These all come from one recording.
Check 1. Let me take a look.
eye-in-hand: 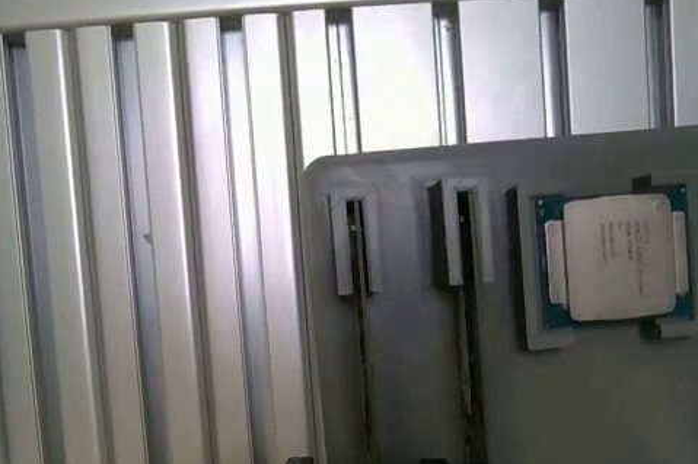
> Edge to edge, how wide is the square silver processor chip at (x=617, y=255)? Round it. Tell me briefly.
My estimate is 4 centimetres.
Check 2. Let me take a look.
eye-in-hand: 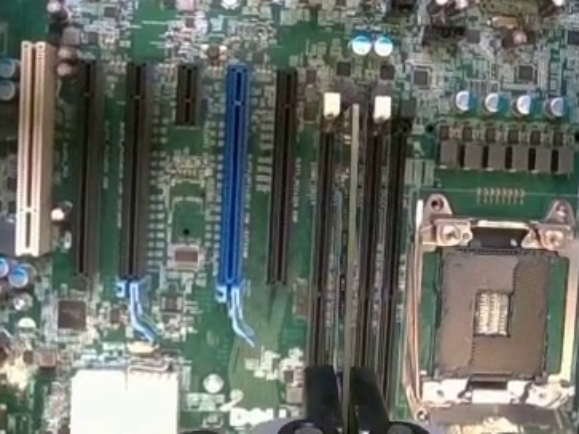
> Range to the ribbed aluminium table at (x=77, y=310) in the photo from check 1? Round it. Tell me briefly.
It's roughly 22 centimetres from the lens.
